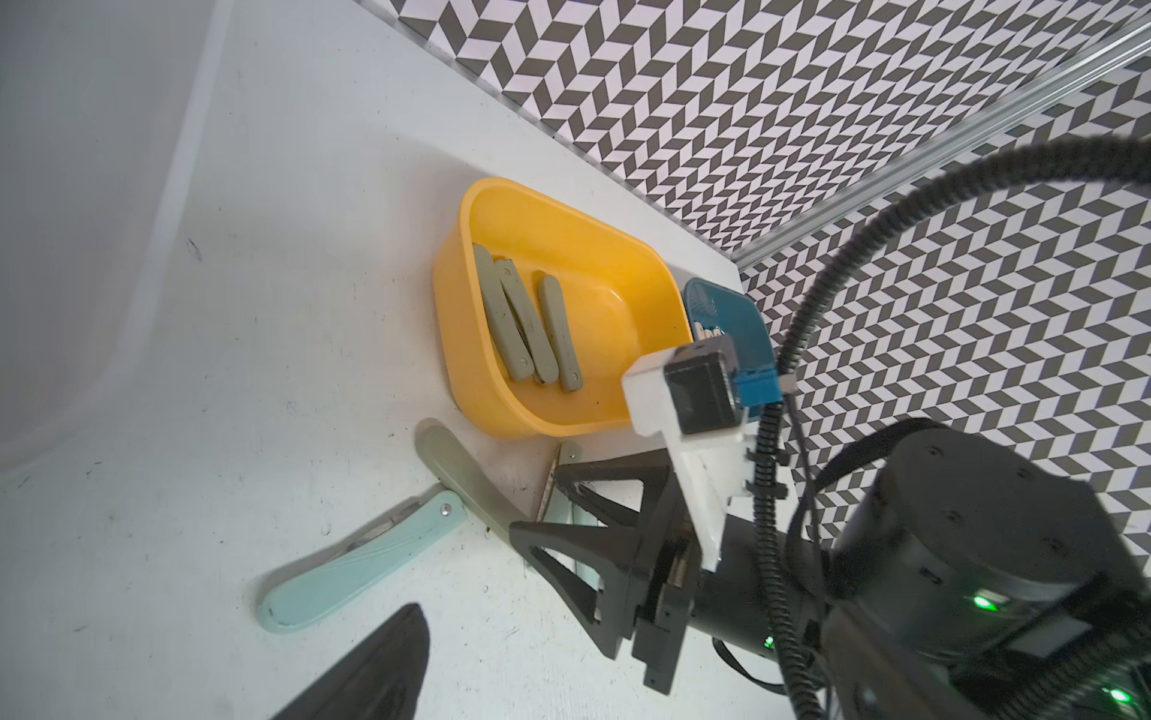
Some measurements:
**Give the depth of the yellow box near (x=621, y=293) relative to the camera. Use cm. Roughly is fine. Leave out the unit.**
45

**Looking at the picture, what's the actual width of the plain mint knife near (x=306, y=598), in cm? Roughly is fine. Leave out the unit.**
2

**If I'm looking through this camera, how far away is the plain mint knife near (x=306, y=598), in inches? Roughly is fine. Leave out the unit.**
7

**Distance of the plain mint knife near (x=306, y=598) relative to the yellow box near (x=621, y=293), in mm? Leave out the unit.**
359

